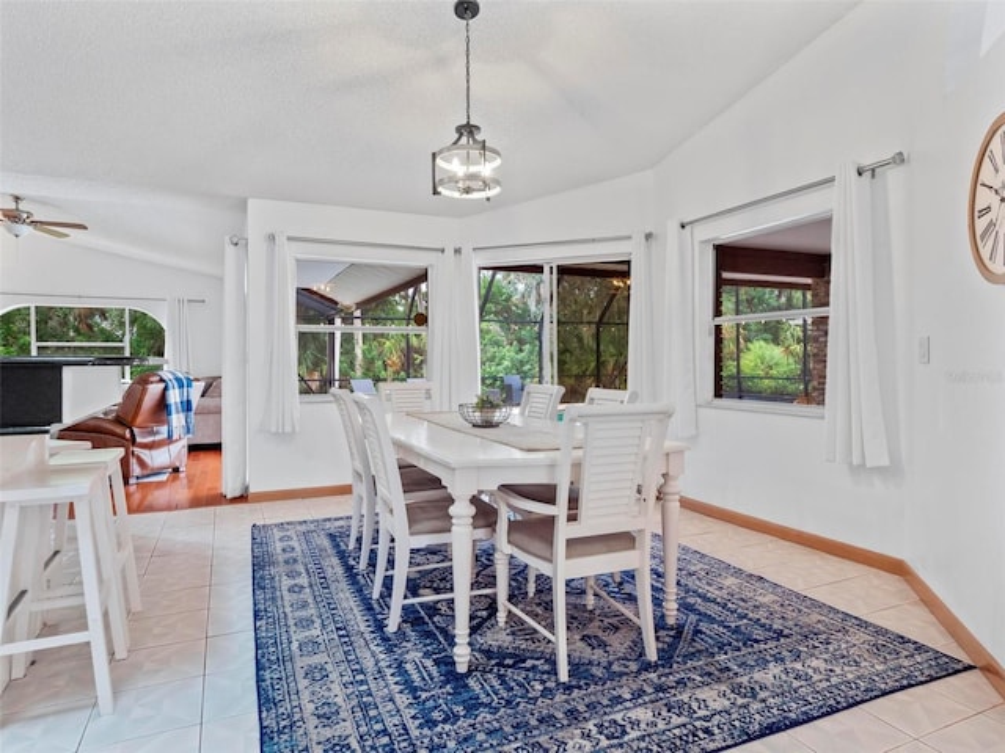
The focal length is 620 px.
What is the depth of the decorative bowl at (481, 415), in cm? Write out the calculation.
Edge pixels: (458, 413), (510, 415)
Physical span ≈ 25.3 cm
Span in the image = √((510 − 458)² + (415 − 413)²) = 52 px
Depth = focal length × physical span / span in the image = 620 × 25.3 / 52 = 301.7 cm
